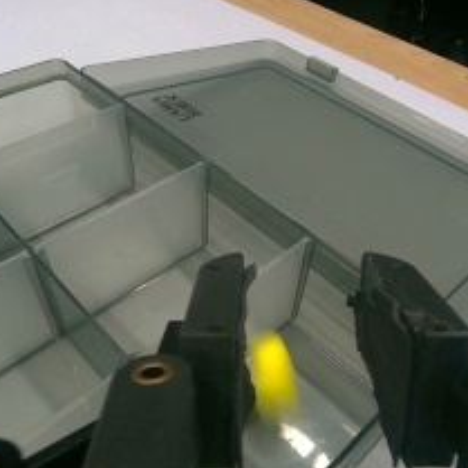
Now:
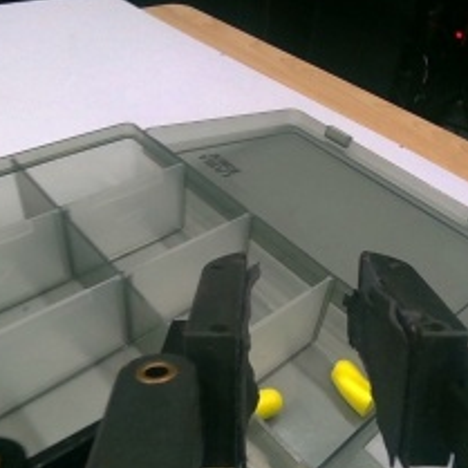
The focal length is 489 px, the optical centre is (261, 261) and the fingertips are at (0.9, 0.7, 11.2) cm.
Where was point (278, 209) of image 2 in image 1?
[247, 158]
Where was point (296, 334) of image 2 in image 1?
[272, 311]
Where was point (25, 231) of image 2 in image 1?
out of view
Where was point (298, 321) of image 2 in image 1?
[274, 294]
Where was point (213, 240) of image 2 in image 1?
[162, 196]
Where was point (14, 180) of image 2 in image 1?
out of view
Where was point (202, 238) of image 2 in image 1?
[147, 193]
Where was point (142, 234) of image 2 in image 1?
[80, 196]
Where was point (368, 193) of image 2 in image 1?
[358, 134]
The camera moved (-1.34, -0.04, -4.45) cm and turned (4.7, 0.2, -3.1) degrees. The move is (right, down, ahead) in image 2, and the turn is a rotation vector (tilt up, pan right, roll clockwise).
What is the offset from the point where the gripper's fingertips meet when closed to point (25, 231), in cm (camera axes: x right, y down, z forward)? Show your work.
Same point in image 1: out of view, so can't triangulate
Depth by eye ~ 19.6 cm
Right of the camera = (x - centre x) * depth / focal length = (25 - 261) * 19.6 / 489 = -9.5 cm
Down from the camera = (y - centre y) * depth / focal length = (231 - 261) * 19.6 / 489 = -1.2 cm
Offset = (right, down, depth) - fingertips = (-9.5, -1.2, 19.6) - (0.9, 0.7, 11.2) = (-10.4, -1.9, 8.4) cm
Between the fingers? no
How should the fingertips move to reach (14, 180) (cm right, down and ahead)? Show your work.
Same point in image 1: out of view, so can't triangulate
Depth by eye ~ 23.1 cm
Right of the camera = (x - centre x) * depth / focal length = (14 - 261) * 23.1 / 489 = -11.7 cm
Down from the camera = (y - centre y) * depth / focal length = (180 - 261) * 23.1 / 489 = -3.8 cm
Offset = (right, down, depth) - fingertips = (-11.7, -3.8, 23.1) - (0.9, 0.7, 11.2) = (-12.6, -4.5, 11.9) cm
Between the fingers? no
